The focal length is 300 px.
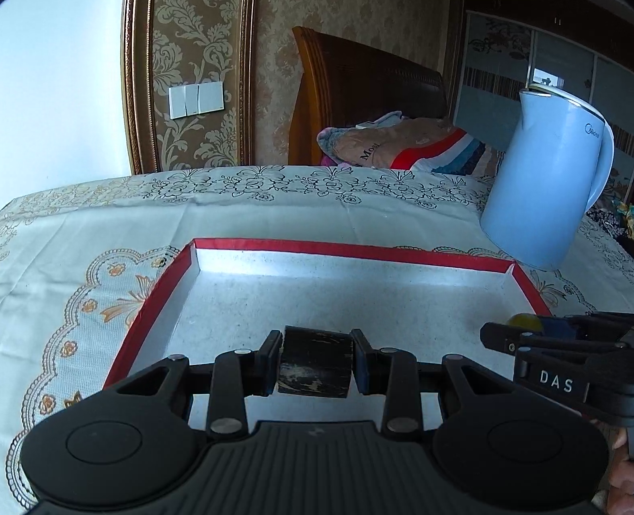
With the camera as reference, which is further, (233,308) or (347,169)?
(347,169)

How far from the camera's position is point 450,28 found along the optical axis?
6.374 feet

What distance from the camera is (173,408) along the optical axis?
66mm

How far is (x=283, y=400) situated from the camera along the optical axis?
176mm

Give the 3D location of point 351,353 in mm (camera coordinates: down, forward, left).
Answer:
(42, 126, -15)

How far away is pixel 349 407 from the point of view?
17.5 cm

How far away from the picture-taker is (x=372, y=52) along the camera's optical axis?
4.100 ft

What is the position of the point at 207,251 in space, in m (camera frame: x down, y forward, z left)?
(-0.006, 0.255, 0.097)

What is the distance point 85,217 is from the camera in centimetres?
33.8

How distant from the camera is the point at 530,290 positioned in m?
0.24

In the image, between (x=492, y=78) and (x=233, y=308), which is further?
(x=492, y=78)

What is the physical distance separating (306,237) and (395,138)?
0.95 metres

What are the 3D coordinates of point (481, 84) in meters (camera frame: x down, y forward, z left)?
(-2.027, 2.692, -1.915)

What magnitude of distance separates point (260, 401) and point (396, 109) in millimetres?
1720

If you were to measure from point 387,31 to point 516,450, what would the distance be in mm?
1920

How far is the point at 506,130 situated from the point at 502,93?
0.46 m

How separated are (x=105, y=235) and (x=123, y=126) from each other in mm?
473

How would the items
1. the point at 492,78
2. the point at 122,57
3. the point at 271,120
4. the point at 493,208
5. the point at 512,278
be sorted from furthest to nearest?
1. the point at 492,78
2. the point at 271,120
3. the point at 122,57
4. the point at 493,208
5. the point at 512,278

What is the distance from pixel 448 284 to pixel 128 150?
0.77 meters

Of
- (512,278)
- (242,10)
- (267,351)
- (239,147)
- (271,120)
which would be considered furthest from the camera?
(271,120)

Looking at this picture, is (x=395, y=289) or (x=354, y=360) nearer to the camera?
(x=354, y=360)

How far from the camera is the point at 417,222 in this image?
0.39 m

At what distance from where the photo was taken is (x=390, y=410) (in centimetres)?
6.6
